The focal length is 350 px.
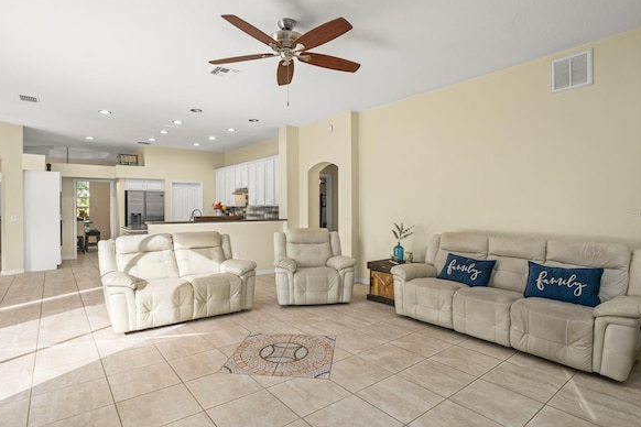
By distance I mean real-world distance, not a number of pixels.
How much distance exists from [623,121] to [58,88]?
6.47 metres

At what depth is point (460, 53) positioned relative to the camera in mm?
3691

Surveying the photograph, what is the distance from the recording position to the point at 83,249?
9681mm

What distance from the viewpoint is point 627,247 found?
10.4 feet

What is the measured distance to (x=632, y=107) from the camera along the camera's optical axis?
10.7 feet

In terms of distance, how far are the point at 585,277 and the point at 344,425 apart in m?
2.46

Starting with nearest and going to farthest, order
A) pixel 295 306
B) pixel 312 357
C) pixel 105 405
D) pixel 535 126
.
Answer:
pixel 105 405
pixel 312 357
pixel 535 126
pixel 295 306

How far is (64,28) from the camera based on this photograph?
121 inches

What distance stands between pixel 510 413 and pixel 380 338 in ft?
4.61

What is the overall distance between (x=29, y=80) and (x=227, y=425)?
478 centimetres

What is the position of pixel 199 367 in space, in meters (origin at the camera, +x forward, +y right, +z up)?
(2.92, -0.99, -1.27)

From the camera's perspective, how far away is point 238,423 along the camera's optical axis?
7.12 feet

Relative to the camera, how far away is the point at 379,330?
12.3 feet

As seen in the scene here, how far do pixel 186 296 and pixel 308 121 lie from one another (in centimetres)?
395

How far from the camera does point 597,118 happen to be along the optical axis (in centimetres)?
347

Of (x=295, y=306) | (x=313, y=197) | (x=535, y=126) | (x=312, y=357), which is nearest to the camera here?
(x=312, y=357)

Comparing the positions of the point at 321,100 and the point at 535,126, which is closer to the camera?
the point at 535,126

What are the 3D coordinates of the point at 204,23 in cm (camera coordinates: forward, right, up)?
(306, -101, 164)

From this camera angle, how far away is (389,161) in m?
5.50

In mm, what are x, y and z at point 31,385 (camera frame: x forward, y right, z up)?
(2614, -2139, -1275)

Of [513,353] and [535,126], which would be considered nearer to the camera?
[513,353]

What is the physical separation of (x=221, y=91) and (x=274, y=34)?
83.7 inches

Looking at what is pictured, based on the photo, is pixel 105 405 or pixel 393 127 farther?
pixel 393 127
